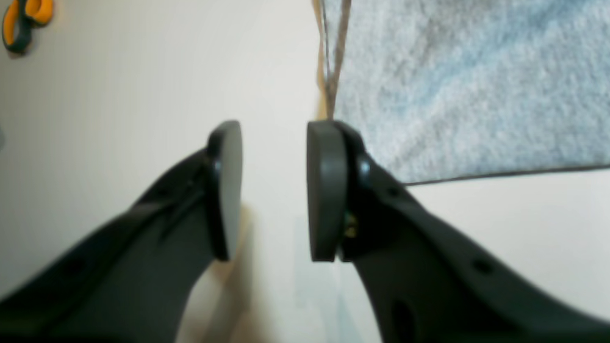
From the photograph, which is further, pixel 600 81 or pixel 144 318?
pixel 600 81

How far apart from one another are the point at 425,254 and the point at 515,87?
133mm

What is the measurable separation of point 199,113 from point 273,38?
76mm

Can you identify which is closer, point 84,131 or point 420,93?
point 420,93

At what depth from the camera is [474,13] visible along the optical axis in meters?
0.175

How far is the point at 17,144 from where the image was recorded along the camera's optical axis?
29.8 centimetres

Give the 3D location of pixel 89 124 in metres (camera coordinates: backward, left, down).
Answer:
(-0.271, 0.186, -0.041)

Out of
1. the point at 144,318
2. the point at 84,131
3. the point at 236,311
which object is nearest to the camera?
the point at 144,318

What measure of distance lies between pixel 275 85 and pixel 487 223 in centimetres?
14.3

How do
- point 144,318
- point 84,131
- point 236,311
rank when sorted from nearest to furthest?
point 144,318, point 236,311, point 84,131

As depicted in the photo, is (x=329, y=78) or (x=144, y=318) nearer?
(x=144, y=318)

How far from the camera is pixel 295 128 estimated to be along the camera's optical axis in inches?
8.06

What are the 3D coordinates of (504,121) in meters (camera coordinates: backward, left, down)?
(-0.160, -0.093, -0.024)

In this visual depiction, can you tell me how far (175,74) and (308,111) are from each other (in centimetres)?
12.2

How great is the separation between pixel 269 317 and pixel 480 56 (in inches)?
7.00

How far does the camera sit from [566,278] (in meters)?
0.142

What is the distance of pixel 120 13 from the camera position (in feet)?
0.950

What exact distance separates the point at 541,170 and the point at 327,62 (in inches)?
4.88

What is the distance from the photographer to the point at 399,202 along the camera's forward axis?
0.081 meters

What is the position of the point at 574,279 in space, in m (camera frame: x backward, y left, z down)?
(-0.141, -0.108, 0.043)

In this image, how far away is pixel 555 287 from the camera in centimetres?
14.3

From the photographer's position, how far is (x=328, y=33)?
20.8 cm

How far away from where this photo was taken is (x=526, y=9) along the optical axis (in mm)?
166
